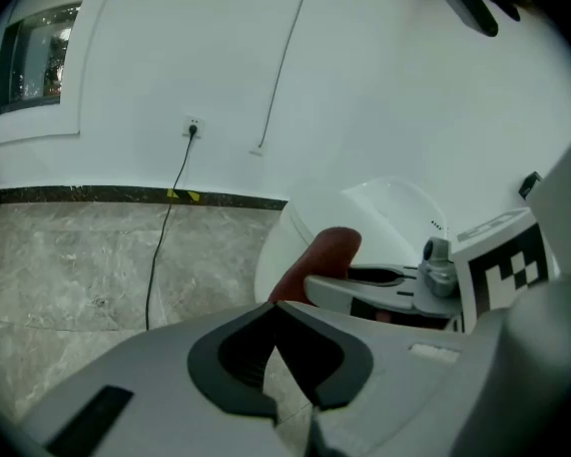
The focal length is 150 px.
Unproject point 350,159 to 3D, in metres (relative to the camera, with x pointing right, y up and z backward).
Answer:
(0.453, 0.474, -0.957)

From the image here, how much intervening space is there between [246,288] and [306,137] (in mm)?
855

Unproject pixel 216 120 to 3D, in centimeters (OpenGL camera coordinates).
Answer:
(-30.1, 48.1, -54.5)

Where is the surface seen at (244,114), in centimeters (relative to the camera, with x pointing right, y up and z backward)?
(-18.2, 52.6, -58.1)

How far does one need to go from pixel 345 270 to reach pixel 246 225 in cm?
75.9

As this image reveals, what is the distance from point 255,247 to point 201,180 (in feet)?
1.482

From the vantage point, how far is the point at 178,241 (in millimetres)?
565

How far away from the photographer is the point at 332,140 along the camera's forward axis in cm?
89.2

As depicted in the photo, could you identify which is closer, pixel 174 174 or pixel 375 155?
pixel 174 174

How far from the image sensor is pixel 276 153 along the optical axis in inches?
31.83

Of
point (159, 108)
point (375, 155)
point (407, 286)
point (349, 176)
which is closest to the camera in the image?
point (407, 286)

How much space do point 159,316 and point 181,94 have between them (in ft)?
2.659

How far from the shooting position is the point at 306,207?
0.299 m

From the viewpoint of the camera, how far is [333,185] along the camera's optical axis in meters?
1.075

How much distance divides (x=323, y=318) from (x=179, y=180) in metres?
0.839

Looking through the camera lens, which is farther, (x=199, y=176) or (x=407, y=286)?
(x=199, y=176)

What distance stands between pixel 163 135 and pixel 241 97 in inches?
14.98

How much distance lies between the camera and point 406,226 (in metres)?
0.484

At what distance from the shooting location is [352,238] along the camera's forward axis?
5.89 inches

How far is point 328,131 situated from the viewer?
0.832 meters

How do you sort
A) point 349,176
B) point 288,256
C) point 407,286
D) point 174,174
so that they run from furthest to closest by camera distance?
point 349,176, point 174,174, point 288,256, point 407,286

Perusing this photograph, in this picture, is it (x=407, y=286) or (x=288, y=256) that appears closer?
(x=407, y=286)

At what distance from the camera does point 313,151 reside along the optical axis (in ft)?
2.952
